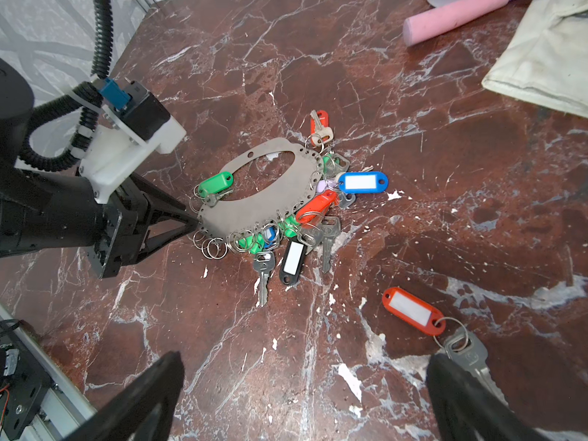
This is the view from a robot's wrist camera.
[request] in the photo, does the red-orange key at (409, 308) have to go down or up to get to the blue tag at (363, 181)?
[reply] Up.
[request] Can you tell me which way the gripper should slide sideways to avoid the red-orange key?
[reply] Left.
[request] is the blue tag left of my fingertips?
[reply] Nope.
